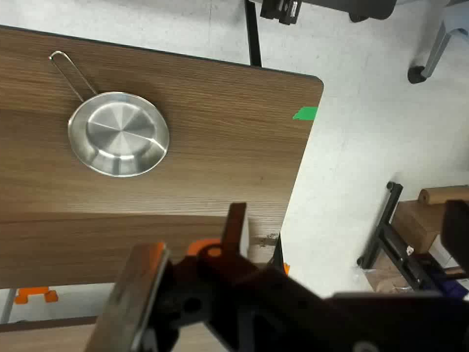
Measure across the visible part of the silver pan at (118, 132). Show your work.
Actual span ≈ 11.6 cm
Edges: (77, 157), (115, 91)
Apparent span = √((115 - 77)² + (157 - 91)²) = 76 px
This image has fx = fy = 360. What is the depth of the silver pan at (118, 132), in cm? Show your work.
Distance from the camera = focal length · actual span / apparent span = 360 · 11.6 / 76 = 54.9 cm
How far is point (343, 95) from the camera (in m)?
1.349
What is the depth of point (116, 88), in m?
0.505
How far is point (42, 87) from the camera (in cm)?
47.8
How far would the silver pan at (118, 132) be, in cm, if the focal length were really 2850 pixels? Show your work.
Distance from the camera = focal length · actual span / apparent span = 2850 · 11.6 / 76 = 435.0 cm
